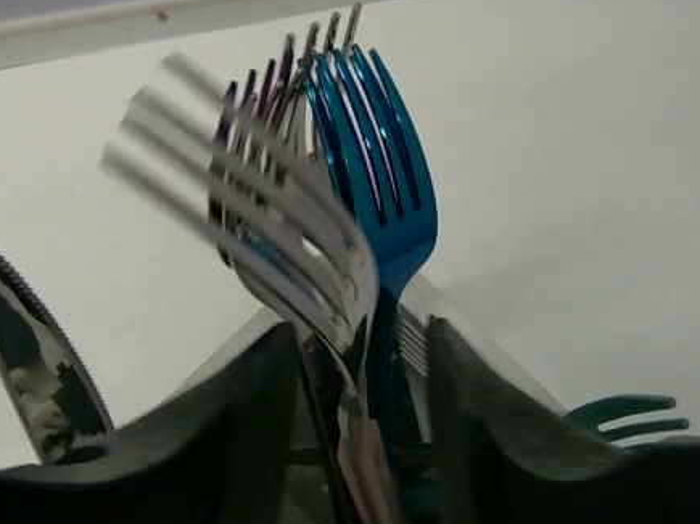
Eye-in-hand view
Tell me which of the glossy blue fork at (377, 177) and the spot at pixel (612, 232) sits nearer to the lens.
glossy blue fork at (377, 177)
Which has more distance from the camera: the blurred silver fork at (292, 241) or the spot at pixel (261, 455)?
blurred silver fork at (292, 241)
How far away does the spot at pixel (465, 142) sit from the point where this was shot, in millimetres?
342
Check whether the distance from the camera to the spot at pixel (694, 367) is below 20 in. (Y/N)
Y
